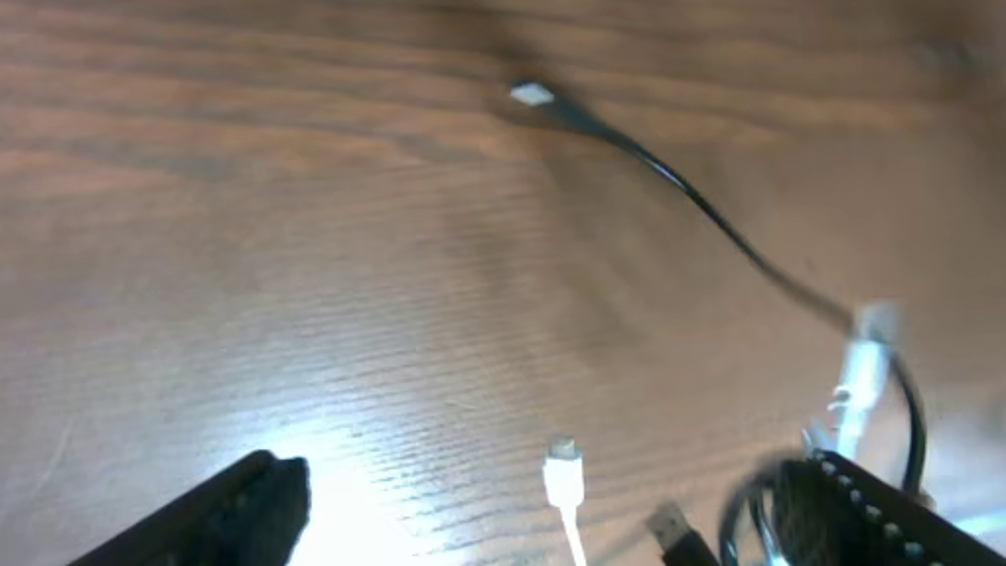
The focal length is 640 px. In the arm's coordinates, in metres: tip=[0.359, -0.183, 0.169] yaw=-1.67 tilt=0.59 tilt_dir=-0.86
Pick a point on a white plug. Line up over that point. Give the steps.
White plug: pixel (563, 480)
Spot straight below the gripper: (357, 329)
Gap right in the picture ~ 0.093 m
Gap up in the picture ~ -0.076 m
Picture right, in the arm's axes = (cos(yaw), sin(yaw)) = (cos(-1.67), sin(-1.67)) = (-0.099, -0.995)
Picture up, in the arm's axes = (-sin(yaw), cos(yaw)) = (0.995, -0.099)
Move = gap right * picture right + gap up * picture up = 0.093 * (-0.099, -0.995) + (-0.076) * (0.995, -0.099) = (-0.085, -0.085) m
New position = tip + move = (0.359, -0.183) + (-0.085, -0.085) = (0.274, -0.268) m
Length of the move = sqrt((-0.085)**2 + (-0.085)**2) = 0.120 m
Lined up before the move (within 0.02 m)? 0.120 >= 0.02, so no
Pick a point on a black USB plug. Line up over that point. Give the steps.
Black USB plug: pixel (679, 543)
Spot straight below the gripper: (357, 329)
Gap right in the picture ~ 0.161 m
Gap up in the picture ~ -0.120 m
Picture right, in the arm's axes = (cos(yaw), sin(yaw)) = (cos(-1.67), sin(-1.67)) = (-0.099, -0.995)
Picture up, in the arm's axes = (-sin(yaw), cos(yaw)) = (0.995, -0.099)
Move = gap right * picture right + gap up * picture up = 0.161 * (-0.099, -0.995) + (-0.120) * (0.995, -0.099) = (-0.135, -0.148) m
New position = tip + move = (0.359, -0.183) + (-0.135, -0.148) = (0.224, -0.331) m
Length of the move = sqrt((-0.135)**2 + (-0.148)**2) = 0.200 m
Lined up before the move (within 0.02 m)? 0.200 >= 0.02, so no
